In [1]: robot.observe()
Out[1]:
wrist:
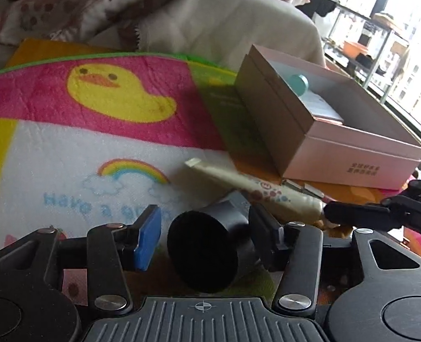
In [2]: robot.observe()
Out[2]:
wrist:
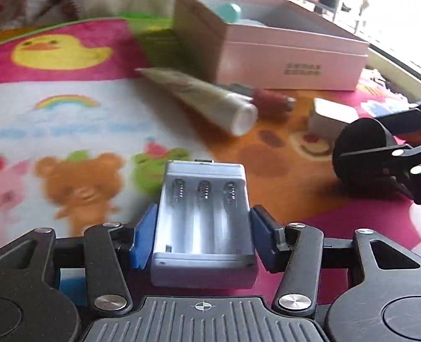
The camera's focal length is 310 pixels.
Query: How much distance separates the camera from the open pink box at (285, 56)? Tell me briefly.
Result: Around 30.0 centimeters.
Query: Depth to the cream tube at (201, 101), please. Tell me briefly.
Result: Its depth is about 24.3 centimeters.
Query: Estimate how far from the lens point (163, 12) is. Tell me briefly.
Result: It's roughly 48.5 centimeters from the lens.
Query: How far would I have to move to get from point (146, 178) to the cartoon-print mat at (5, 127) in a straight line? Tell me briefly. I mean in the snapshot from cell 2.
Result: approx 11.7 centimeters
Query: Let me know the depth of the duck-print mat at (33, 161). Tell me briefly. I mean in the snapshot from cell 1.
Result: Roughly 19.7 centimeters from the viewpoint.
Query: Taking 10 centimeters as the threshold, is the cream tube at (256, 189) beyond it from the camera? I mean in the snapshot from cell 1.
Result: Yes.
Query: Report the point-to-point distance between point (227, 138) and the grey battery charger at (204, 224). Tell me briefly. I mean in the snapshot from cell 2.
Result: Around 11.4 centimeters, point to point.
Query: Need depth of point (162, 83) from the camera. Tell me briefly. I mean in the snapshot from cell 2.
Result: 26.9 centimeters, roughly.
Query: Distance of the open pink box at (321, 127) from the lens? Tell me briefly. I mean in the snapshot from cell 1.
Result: 26.7 centimeters, roughly.
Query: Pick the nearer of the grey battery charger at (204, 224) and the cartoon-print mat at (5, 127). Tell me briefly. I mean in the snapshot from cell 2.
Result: Should be the grey battery charger.
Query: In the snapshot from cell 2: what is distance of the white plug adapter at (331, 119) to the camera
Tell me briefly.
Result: Looks like 25.7 centimeters.
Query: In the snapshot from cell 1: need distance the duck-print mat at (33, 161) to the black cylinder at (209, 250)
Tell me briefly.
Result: It's about 13.8 centimeters.
